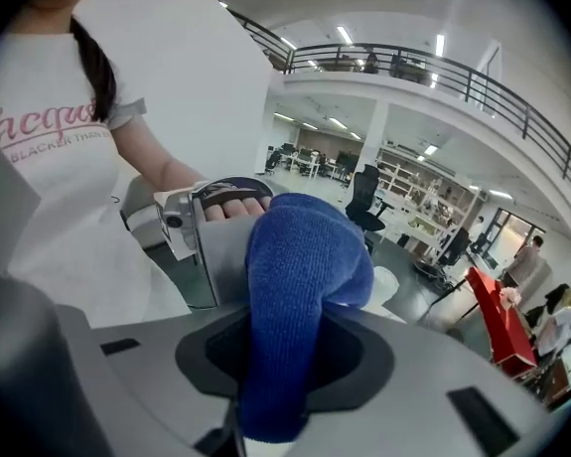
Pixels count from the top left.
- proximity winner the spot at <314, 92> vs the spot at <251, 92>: The spot at <251, 92>
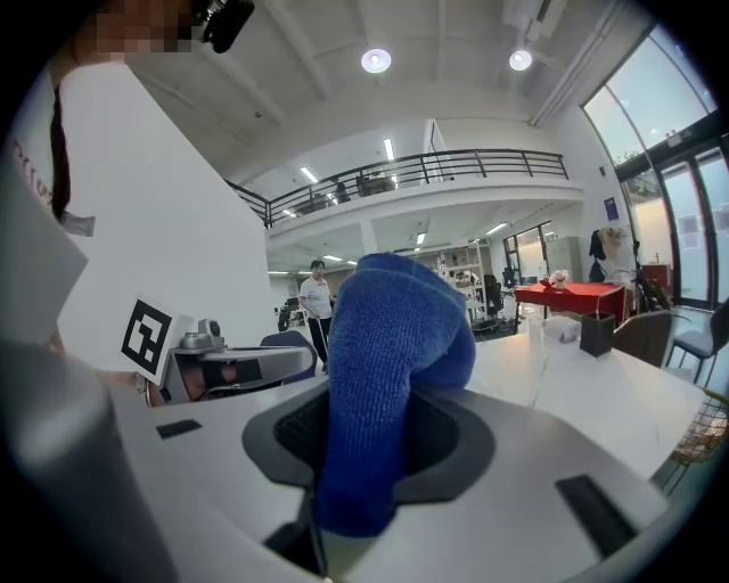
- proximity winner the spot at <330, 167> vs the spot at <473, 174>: The spot at <473, 174>
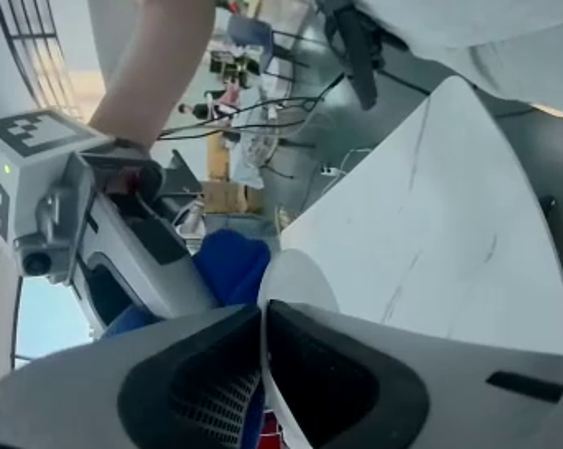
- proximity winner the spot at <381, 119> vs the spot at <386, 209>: The spot at <386, 209>
